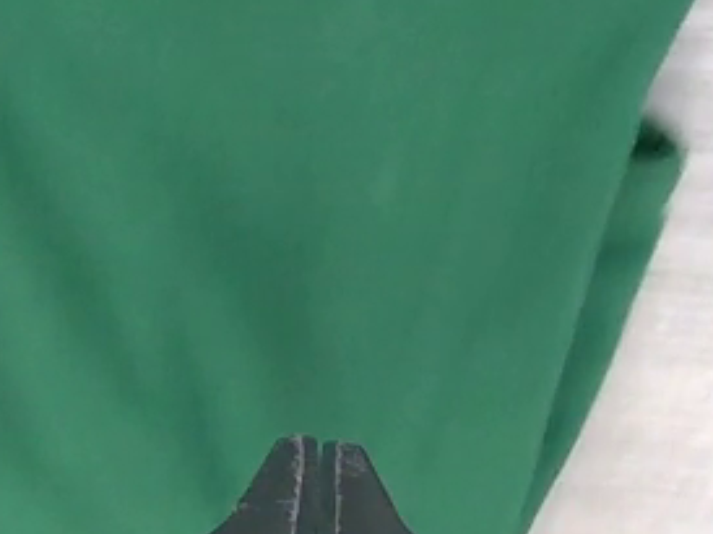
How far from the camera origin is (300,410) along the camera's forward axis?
0.829 feet

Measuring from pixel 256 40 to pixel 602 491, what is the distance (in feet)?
0.45

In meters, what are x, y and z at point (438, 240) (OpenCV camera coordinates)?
(0.019, -0.006, 0.245)

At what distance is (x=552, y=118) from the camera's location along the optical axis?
23.9 cm

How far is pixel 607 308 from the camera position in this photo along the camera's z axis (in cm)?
24.0

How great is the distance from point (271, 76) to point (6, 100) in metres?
0.07

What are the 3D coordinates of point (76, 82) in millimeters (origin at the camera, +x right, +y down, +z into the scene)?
(-68, -45, 250)

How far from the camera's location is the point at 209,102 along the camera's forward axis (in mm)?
247

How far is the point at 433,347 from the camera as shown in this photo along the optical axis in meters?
0.25

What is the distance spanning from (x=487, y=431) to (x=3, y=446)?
127 millimetres

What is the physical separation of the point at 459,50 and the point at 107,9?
0.276 feet

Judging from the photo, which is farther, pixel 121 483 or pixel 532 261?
pixel 121 483

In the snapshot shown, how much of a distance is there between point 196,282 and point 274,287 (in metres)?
0.02

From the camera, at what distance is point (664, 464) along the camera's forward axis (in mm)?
246

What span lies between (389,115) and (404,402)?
6.9 centimetres

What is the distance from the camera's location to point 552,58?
238 mm

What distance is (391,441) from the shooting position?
249 millimetres

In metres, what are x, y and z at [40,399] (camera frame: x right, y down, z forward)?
(-0.082, 0.035, 0.261)

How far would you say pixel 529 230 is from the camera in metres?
0.24

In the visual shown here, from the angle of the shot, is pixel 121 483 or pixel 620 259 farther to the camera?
pixel 121 483
